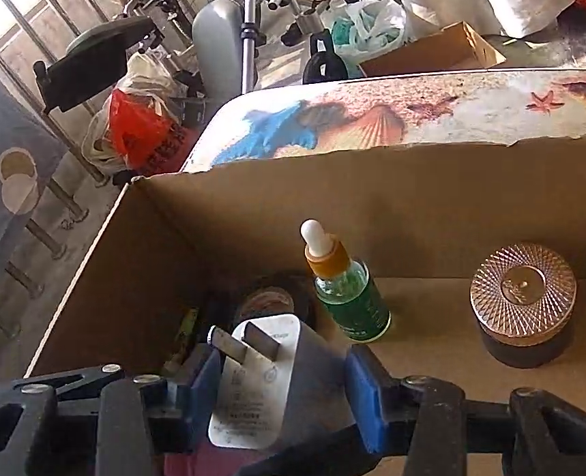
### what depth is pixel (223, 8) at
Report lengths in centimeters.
105 cm

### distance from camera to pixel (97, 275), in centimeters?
33 cm

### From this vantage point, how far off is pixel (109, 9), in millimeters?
1710 mm

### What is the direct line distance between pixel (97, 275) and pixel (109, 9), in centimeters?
174 cm

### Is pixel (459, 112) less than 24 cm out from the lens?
No

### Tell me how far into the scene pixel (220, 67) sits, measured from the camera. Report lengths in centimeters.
109 cm

